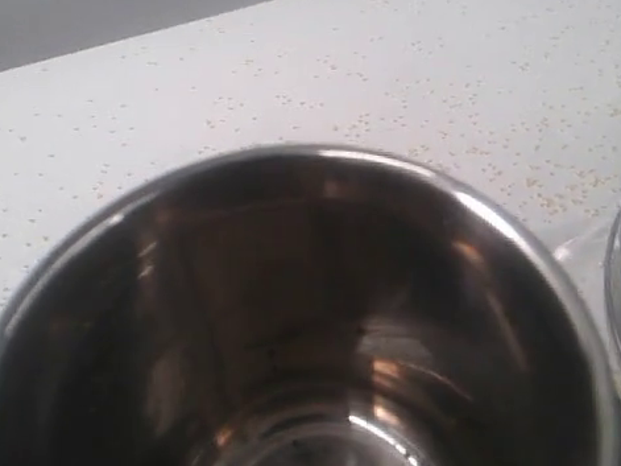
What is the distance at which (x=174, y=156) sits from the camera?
1.196 ft

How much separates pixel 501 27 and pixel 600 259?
6.73 inches

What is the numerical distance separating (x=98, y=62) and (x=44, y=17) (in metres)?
0.473

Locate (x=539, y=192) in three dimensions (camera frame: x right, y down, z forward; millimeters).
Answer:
(114, -20, 326)

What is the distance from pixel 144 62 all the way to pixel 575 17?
0.269m

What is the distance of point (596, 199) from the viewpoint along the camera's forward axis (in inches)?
12.59

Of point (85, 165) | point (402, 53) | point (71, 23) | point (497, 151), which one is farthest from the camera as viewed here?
point (71, 23)

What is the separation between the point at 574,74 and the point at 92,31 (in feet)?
2.223

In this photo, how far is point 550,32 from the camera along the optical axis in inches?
15.43

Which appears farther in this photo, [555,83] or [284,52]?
[284,52]

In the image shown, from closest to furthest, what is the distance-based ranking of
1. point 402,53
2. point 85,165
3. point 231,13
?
point 85,165 < point 402,53 < point 231,13

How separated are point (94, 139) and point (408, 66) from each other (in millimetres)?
191

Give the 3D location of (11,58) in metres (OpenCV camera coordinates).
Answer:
(-0.386, -0.225, 0.834)

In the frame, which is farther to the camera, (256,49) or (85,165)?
(256,49)

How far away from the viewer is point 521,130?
351 millimetres

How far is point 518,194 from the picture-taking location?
0.327m

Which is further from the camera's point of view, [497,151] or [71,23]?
[71,23]

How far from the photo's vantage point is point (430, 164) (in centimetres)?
34.3

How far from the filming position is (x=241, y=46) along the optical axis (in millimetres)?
413

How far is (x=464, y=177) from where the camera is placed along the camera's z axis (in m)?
0.336

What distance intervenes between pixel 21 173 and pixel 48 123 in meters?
0.039

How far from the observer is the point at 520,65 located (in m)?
0.379

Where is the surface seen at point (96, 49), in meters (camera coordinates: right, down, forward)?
(-0.141, -0.121, 0.426)
